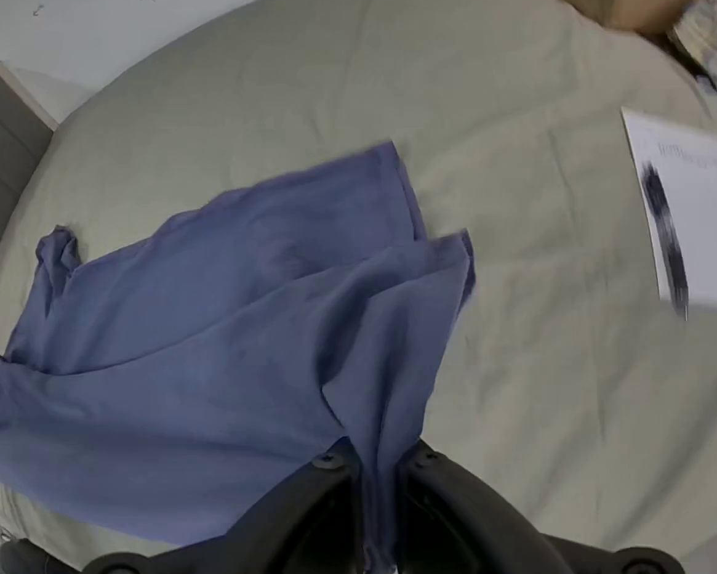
3D dist the spot at pixel x=87, y=318 to the spot at pixel x=365, y=130	0.357 metres.
distance camera to the spot at pixel x=379, y=29	0.431 metres.
depth reading for the spot at pixel x=507, y=88	0.312 metres.
the spot at pixel x=87, y=318 distance from lens	0.310 metres.
the spot at pixel x=224, y=280 range from camera	0.283 metres.
camera depth of the spot at pixel x=586, y=411	0.178 metres.
Distance (the spot at pixel x=224, y=280, the spot at pixel x=620, y=483)	0.327 metres.
the spot at pixel x=365, y=130 distance to camera	0.326 metres.
